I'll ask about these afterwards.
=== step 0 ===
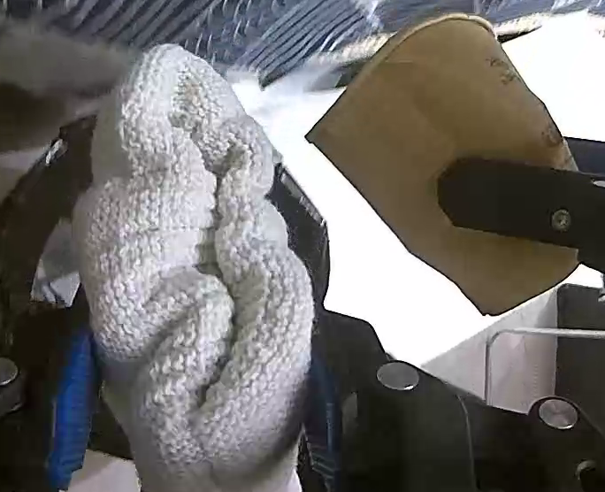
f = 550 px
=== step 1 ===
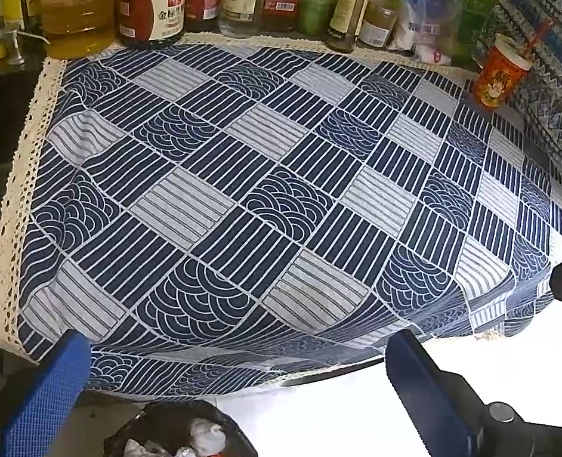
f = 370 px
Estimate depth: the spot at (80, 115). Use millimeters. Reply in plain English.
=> Somewhere near 375 mm.
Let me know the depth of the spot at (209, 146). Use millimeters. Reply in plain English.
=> Estimated at 390 mm.
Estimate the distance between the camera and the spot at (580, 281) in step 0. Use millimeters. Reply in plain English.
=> 1303 mm.
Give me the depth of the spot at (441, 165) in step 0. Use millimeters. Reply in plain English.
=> It's roughly 149 mm from the lens.
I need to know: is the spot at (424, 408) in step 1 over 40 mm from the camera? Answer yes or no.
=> yes
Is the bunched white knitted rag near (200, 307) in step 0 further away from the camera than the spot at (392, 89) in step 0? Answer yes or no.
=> no
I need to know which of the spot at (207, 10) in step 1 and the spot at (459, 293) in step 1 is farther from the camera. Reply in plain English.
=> The farther one is the spot at (207, 10) in step 1.
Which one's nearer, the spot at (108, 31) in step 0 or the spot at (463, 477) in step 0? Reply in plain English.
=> The closer one is the spot at (463, 477) in step 0.
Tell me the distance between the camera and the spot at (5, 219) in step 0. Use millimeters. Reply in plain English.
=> Estimated at 311 mm.
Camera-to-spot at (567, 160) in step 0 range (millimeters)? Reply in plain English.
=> I'd estimate 134 mm.
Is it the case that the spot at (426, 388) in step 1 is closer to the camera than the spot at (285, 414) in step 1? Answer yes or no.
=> yes
